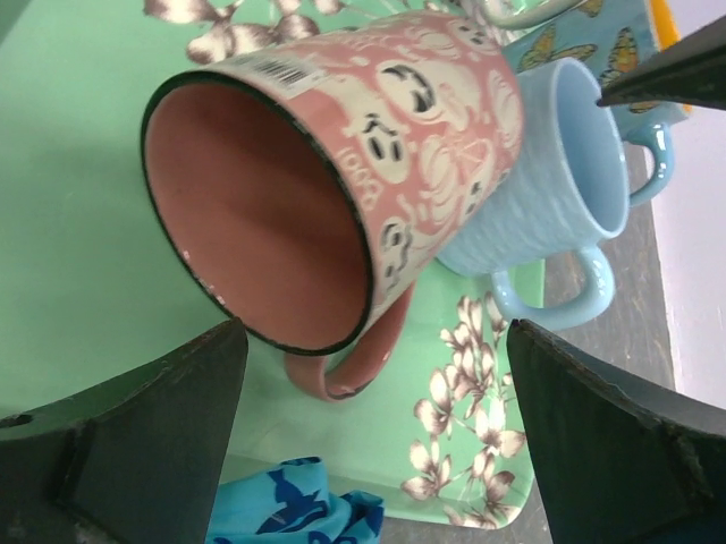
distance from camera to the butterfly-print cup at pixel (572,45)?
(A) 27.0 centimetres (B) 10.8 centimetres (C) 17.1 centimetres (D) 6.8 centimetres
(A) 27.0 centimetres
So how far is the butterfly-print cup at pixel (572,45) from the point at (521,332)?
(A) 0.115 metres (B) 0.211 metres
(B) 0.211 metres
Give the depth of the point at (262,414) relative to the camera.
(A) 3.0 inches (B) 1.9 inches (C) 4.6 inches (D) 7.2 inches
(D) 7.2 inches
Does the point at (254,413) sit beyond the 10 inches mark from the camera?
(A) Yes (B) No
(B) No
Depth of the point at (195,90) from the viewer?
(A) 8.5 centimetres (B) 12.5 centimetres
(B) 12.5 centimetres
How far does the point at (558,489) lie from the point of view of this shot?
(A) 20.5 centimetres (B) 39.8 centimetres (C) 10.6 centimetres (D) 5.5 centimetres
(C) 10.6 centimetres
